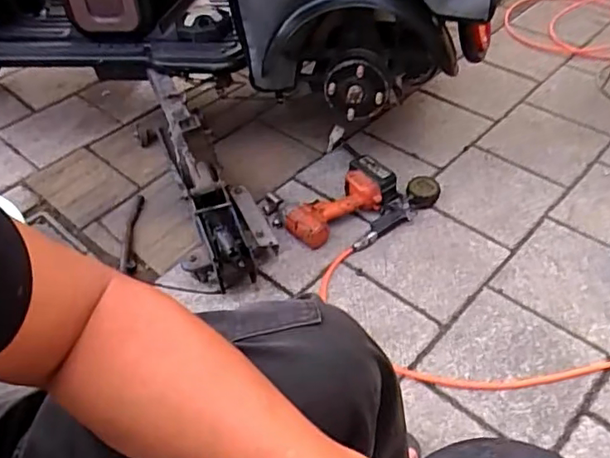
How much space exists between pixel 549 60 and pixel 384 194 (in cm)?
74.8

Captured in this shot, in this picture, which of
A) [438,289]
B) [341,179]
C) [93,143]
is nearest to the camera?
[438,289]

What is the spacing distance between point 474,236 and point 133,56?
0.818 meters

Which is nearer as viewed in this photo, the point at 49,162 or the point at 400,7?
the point at 400,7

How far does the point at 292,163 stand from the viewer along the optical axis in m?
1.357

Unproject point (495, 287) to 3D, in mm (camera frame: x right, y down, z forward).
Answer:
(354, 109, 1045)

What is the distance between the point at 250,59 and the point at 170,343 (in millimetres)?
897

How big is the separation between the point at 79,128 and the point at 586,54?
1.390 meters

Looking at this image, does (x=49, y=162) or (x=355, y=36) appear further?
(x=49, y=162)

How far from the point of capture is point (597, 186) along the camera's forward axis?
1.222m

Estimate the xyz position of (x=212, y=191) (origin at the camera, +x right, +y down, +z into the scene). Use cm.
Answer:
(-18.5, -7.5, 112.3)

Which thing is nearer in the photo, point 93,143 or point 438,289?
point 438,289

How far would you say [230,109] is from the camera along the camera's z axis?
1.352 m

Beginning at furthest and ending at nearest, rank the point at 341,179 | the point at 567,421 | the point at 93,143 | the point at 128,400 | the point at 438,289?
the point at 93,143
the point at 341,179
the point at 438,289
the point at 567,421
the point at 128,400

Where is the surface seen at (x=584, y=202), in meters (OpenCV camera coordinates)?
(0.590, -0.057, 1.185)

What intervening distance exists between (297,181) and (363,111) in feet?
0.738

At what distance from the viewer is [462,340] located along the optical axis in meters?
0.974

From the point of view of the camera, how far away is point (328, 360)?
394mm

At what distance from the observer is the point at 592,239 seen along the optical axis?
1.115m

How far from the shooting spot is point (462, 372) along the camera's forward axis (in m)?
0.931

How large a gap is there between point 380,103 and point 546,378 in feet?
1.962

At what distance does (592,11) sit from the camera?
1.672 metres

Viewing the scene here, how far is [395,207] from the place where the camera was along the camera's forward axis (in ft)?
3.838
